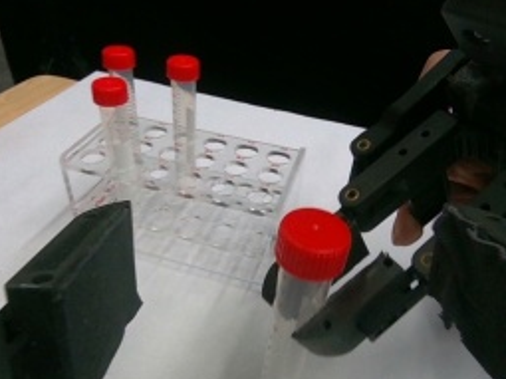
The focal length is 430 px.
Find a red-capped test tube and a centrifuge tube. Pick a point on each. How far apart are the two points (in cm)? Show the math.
Red-capped test tube: pixel (108, 86), depth ≈ 25.3 cm
Centrifuge tube: pixel (183, 64), depth ≈ 28.5 cm
Offset across the image ≈ 4.6 cm
Depth offset = 28.5 − 25.3 = 3.2 cm
Distance = √(offset across the image² + depth offset²) = √(4.6² + 3.2²) = 5.6 cm
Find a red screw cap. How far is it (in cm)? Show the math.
Location: (316, 237)
Edges: (276, 245), (350, 245)
Size in pixels = 350 − 276 = 74 px
Physical size ≈ 2.0 cm
Distance from the camera = focal length × physical size / size in pixels = 430 × 2.0 / 74 = 11.6 cm
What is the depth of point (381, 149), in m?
0.17
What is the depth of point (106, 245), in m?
0.09
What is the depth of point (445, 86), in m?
0.16
